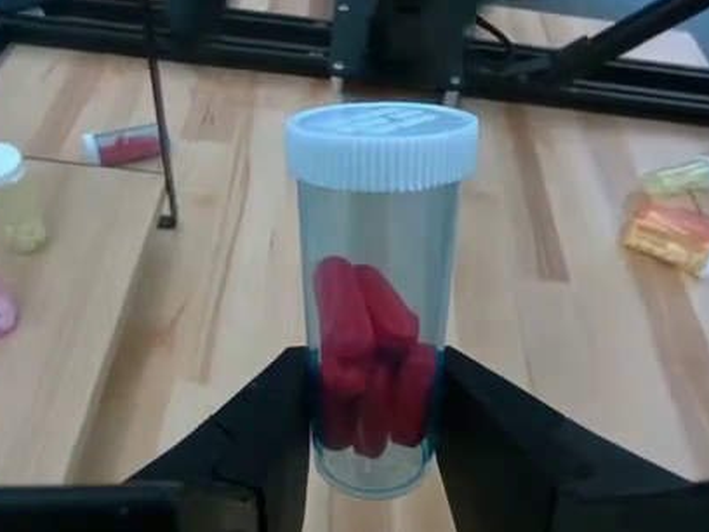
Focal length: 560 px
Operator: How far is the point at [230, 369] from me, looking through this camera?
A: 0.696m
B: 1.446m
C: 3.003m
D: 0.335m
Robot: D
Operator: Which lies at a shorter distance from the camera: the point at [475, 247] or the point at [492, 506]?
A: the point at [492, 506]
B: the point at [475, 247]
Robot: A
Operator: Please report the distance between the lens and the point at [225, 80].
A: 0.514m
B: 0.951m
Robot: A
Operator: how far behind the point at [515, 485], depth-wise, is the point at [132, 66]?
A: 0.186m
B: 0.286m
C: 0.440m
Robot: C
